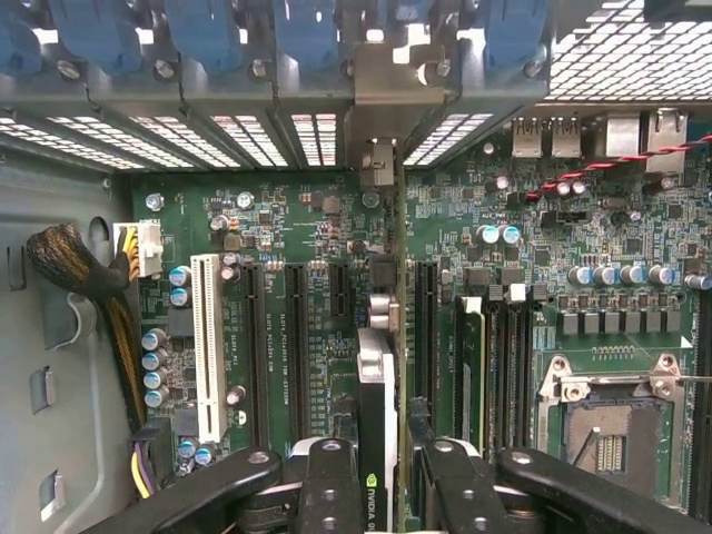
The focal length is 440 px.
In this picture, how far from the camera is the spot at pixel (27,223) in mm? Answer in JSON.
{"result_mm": 144}

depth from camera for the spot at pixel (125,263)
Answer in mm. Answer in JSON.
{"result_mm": 165}

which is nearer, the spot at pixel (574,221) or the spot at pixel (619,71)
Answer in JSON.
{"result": "spot at pixel (619,71)"}

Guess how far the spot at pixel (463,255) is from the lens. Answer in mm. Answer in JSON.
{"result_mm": 211}

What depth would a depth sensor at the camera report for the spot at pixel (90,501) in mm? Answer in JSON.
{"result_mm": 177}

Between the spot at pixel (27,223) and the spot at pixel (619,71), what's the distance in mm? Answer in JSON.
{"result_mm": 201}

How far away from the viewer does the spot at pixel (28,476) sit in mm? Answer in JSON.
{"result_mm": 143}

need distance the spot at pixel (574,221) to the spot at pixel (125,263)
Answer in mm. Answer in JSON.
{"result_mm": 196}

